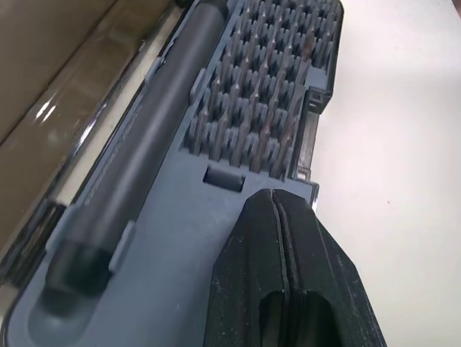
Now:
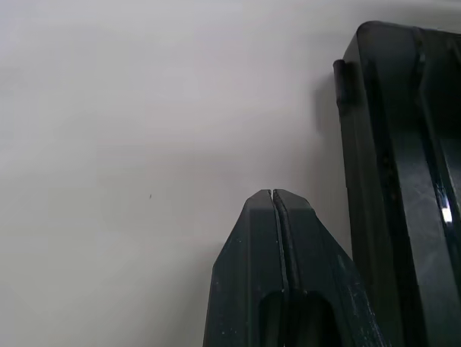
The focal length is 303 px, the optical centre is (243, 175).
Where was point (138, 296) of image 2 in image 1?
out of view
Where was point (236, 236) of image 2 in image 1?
on the gripper
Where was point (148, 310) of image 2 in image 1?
out of view
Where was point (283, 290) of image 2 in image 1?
on the gripper
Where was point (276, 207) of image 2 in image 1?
on the gripper
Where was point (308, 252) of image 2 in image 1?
on the gripper
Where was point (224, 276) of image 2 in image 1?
on the gripper
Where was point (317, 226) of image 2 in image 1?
on the gripper
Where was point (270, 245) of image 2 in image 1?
on the gripper
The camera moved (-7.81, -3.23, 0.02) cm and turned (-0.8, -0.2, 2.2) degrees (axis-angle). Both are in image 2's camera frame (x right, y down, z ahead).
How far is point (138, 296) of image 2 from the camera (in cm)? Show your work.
Same point in image 1: out of view, so can't triangulate
Depth ≈ 10.6 cm
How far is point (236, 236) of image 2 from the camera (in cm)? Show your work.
Same point in image 1: it moves with the camera, so can't triangulate
Depth ≈ 7.0 cm
